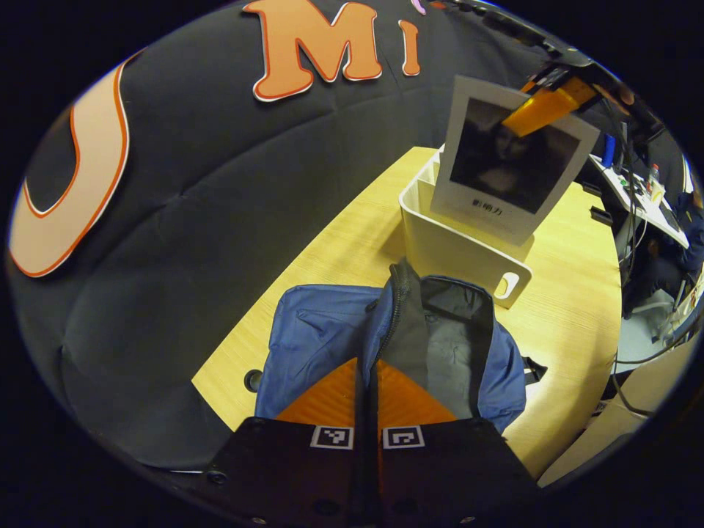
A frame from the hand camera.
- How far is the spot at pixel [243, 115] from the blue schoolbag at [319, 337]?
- 0.398 m
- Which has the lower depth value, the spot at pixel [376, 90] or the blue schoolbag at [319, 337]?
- the blue schoolbag at [319, 337]
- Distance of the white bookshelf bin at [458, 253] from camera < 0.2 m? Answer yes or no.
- no
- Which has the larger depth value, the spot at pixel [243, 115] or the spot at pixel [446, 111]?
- the spot at pixel [446, 111]
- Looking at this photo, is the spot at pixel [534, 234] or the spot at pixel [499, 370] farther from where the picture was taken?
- the spot at pixel [534, 234]
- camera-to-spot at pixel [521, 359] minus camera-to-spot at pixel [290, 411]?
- 0.201 m
